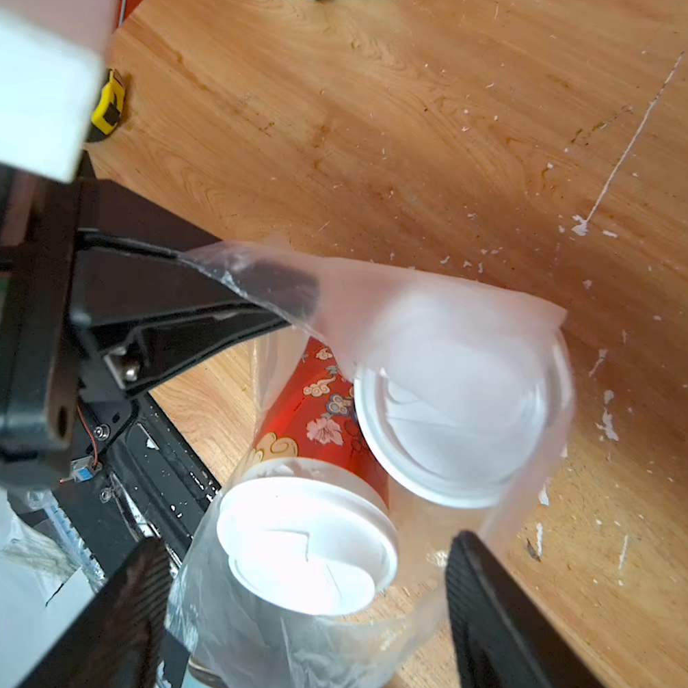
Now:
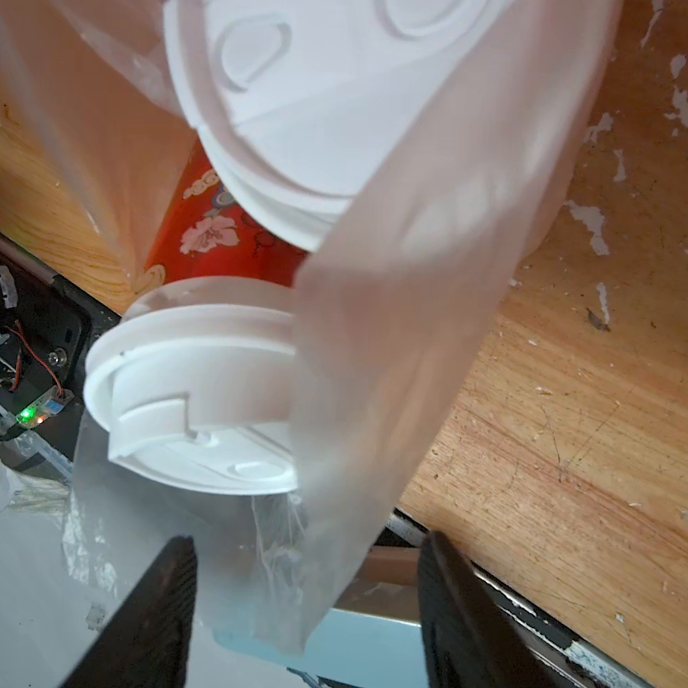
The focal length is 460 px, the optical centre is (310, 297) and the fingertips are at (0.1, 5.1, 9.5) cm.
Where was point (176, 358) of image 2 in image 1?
[314, 512]
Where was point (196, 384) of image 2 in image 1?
[322, 532]
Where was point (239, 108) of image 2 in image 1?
[391, 410]
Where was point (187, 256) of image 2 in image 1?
[312, 441]
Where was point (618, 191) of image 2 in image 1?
[561, 464]
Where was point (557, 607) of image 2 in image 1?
out of view
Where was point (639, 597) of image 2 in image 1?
out of view
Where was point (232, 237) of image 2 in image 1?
[339, 439]
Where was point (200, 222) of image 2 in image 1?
[319, 420]
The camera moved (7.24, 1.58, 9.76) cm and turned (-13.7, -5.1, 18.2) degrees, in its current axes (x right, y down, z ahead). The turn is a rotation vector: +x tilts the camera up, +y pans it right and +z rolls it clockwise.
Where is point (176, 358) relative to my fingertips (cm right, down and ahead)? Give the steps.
Same point in image 1: (314, 512)
Lens distortion: small
Without the rotation = (314, 512) rotated by (13.7, 5.1, -18.2) degrees = (399, 375)
Shift in x = 399 - 176 = 223 px
Pixels from centre = 399 - 310 = 89 px
Depth = (focal length × move right - pixels from centre × move ahead) / shift = (460 × 7.24 - 89 × 9.76) / 223 = (3330.4 - 868.64) / 223 = 2461.76 / 223 = 11.0 cm
Right of the camera = (x - centre x) × depth / focal length = (176 - 310) × 11.0 / 460 = -3.2 cm
Down from the camera = (y - centre y) × depth / focal length = (358 - 297) × 11.0 / 460 = 1.5 cm
From the fingertips = (right, down, depth) - fingertips = (-3.2, 1.5, 11.0) - (0.1, 5.1, 9.5) = (-3.3, -3.6, 1.5) cm
Would closing now pinch that exact spot? no
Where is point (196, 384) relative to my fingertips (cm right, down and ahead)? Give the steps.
Same point in image 1: (322, 532)
Lens distortion: small
Without the rotation = (322, 532) rotated by (13.7, 5.1, -18.2) degrees = (411, 390)
Shift in x = 411 - 196 = 215 px
Pixels from centre = 411 - 310 = 101 px
Depth = (focal length × move right - pixels from centre × move ahead) / shift = (460 × 7.24 - 101 × 9.76) / 215 = (3330.4 - 985.76) / 215 = 2344.64 / 215 = 10.9 cm
Right of the camera ≈ -2.7 cm
Down from the camera ≈ 1.9 cm
From the fingertips = (right, down, depth) - fingertips = (-2.7, 1.9, 10.9) - (0.1, 5.1, 9.5) = (-2.8, -3.2, 1.4) cm
Would closing now pinch that exact spot? no
